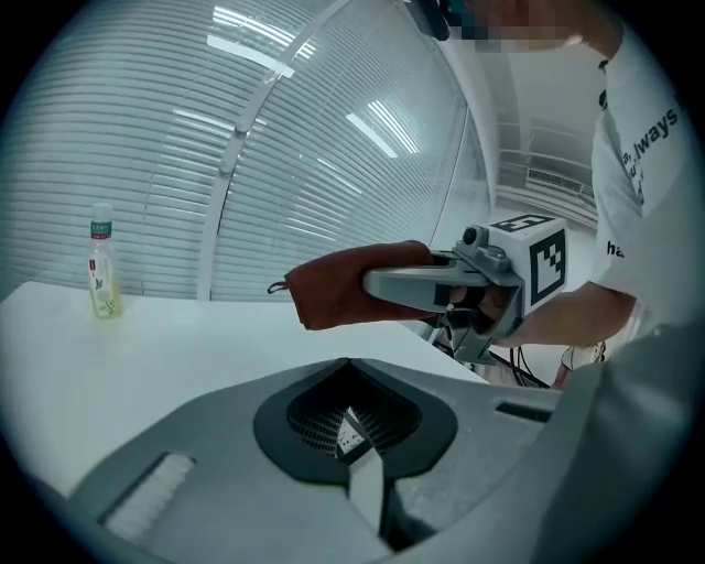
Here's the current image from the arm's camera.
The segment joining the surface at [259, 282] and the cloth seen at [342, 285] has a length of 41 cm.
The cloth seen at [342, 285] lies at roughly 14 cm from the camera.
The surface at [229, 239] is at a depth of 36 cm.
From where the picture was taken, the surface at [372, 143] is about 49 cm away.
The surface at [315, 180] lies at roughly 44 cm from the camera.
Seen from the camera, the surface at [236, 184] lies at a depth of 32 cm.
